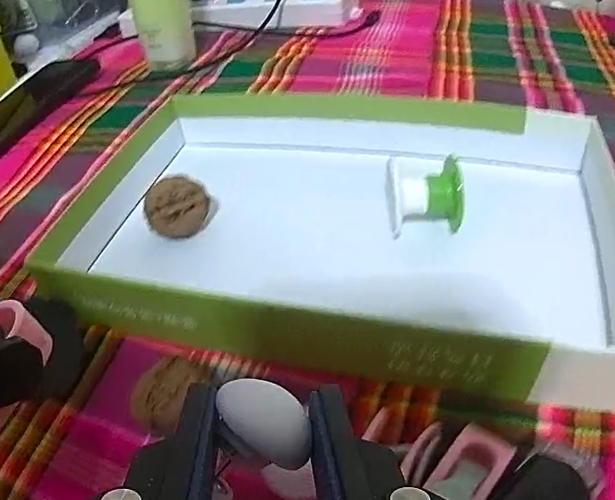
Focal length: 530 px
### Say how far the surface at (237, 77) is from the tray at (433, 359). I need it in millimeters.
The tray at (433, 359) lies at a distance from the surface at (237, 77) of about 291 mm.

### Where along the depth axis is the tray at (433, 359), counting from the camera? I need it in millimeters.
From where the picture was taken, the tray at (433, 359) is about 167 mm away.

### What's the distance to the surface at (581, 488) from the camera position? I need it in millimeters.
The camera sees the surface at (581, 488) at a depth of 125 mm.

